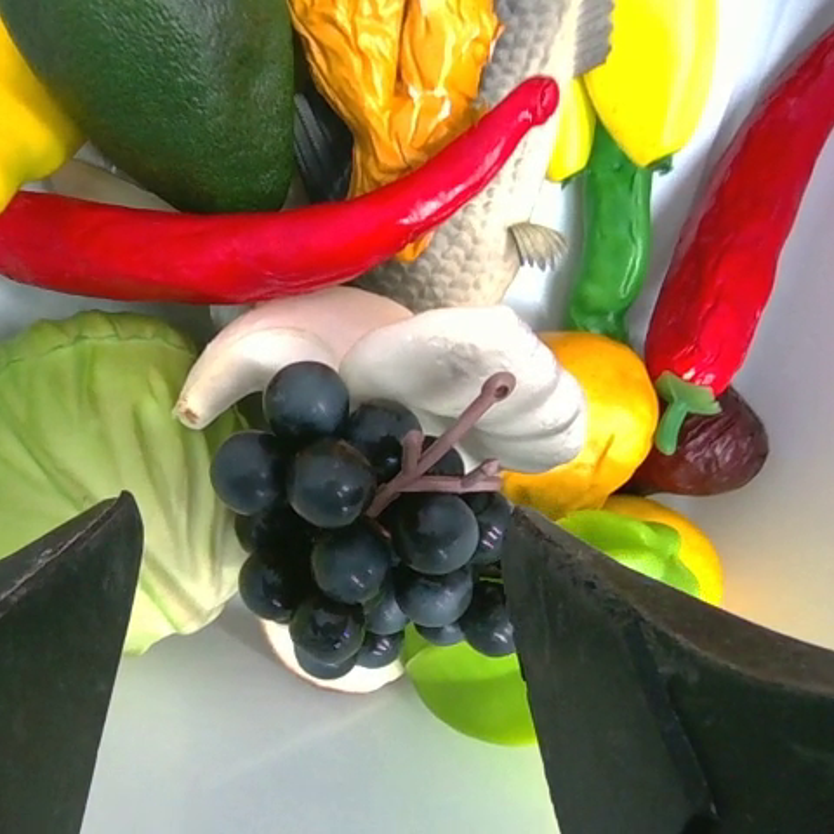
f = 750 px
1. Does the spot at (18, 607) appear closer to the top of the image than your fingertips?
No.
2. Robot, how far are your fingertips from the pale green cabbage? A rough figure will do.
Around 73 mm.
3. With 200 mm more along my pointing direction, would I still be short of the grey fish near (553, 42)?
No.
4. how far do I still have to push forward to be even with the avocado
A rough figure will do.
Around 76 mm.
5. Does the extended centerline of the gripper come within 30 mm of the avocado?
No.
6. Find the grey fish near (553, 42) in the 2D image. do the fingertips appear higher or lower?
Lower.
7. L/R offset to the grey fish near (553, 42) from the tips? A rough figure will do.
Right by 58 mm.
